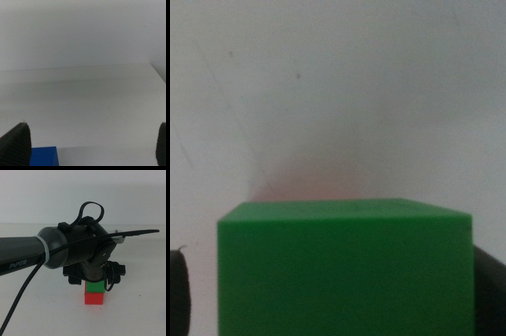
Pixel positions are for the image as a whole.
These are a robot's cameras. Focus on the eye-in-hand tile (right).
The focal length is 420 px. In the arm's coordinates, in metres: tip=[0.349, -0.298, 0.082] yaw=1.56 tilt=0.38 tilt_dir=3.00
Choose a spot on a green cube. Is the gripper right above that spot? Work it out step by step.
Green cube: pixel (345, 266)
Where the gripper would land: (323, 271)
Gap right in the image ≈ 0.002 m
Gap up in the image ≈ 0.008 m
Image right, in the arm's axes = (cos(yaw), sin(yaw)) = (cos(1.56), sin(1.56)) = (0.011, 1.000)
Image up, in the arm's axes = (-sin(yaw), cos(yaw)) = (-1.000, 0.011)
Move = gap right × image right + gap up × image up = 0.002 × (0.011, 1.000) + 0.008 × (-1.000, 0.011) = (-0.008, 0.002) m
Target = tip + move = (0.349, -0.298) + (-0.008, 0.002) = (0.341, -0.296) m
Distance to move = √((-0.008)² + 0.002²) = 0.008 m
Lined up (within 0.02 m)? 0.008 < 0.02, so yes
